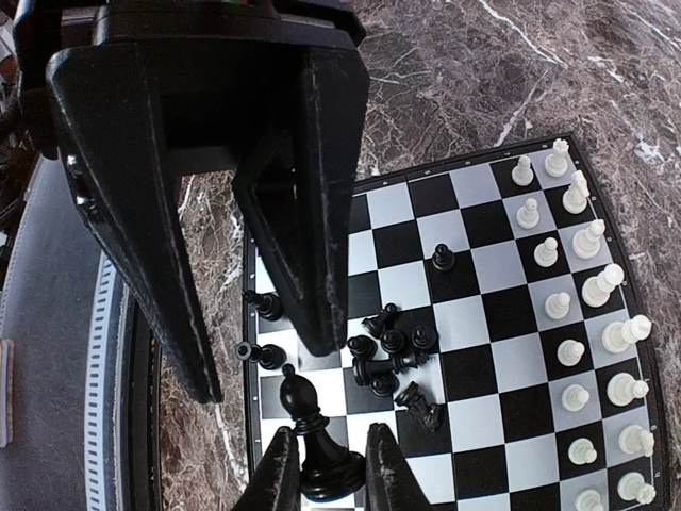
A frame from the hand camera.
Operator: quick check: the point at (430,160) or the point at (291,214) closer to cam?
A: the point at (291,214)
B: the point at (430,160)
Robot: A
Operator: quick check: the point at (416,298) or the point at (230,146) closer to cam?
A: the point at (416,298)
B: the point at (230,146)
Robot: B
Operator: quick check: the point at (110,443) or the point at (61,373) closer to cam?
A: the point at (61,373)
B: the point at (110,443)
Robot: B
